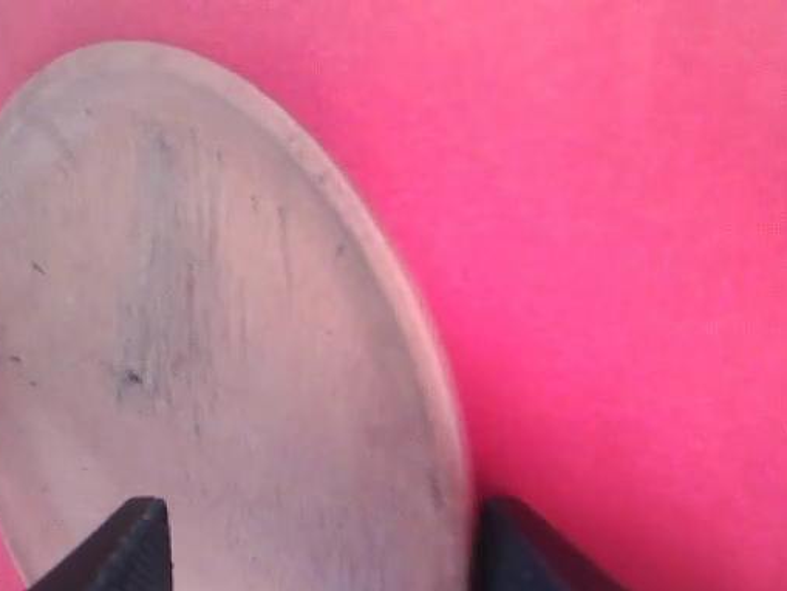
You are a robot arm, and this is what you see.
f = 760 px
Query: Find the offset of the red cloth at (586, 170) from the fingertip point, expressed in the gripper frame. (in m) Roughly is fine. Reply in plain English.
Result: About 0.03 m to the right, 0.06 m up and 0.00 m back.
